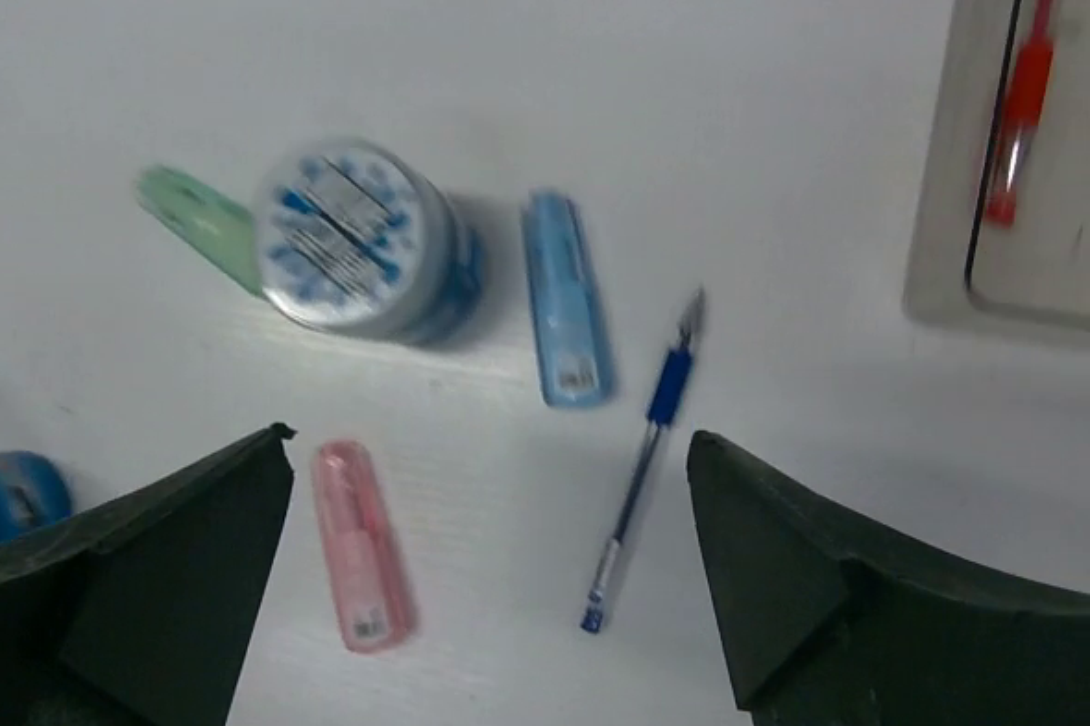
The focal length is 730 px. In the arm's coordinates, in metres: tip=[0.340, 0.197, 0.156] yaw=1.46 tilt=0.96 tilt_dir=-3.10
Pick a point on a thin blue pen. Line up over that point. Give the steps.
Thin blue pen: pixel (680, 357)
Spot straight below the gripper: (580, 430)
Error right in the picture ≈ 0.039 m
Error up in the picture ≈ 0.028 m
Picture right, in the arm's axes = (cos(yaw), sin(yaw)) = (cos(1.46), sin(1.46)) = (0.111, 0.994)
Picture up, in the arm's axes = (-sin(yaw), cos(yaw)) = (-0.994, 0.111)
Move = error right · picture right + error up · picture up = 0.039 · (0.111, 0.994) + 0.028 · (-0.994, 0.111) = (-0.024, 0.042) m
Target = tip + move = (0.340, 0.197) + (-0.024, 0.042) = (0.316, 0.239) m
Length of the move = √((-0.024)² + 0.042²) = 0.048 m
Lined up before the move (within 0.02 m)? 0.048 ≥ 0.02, so no
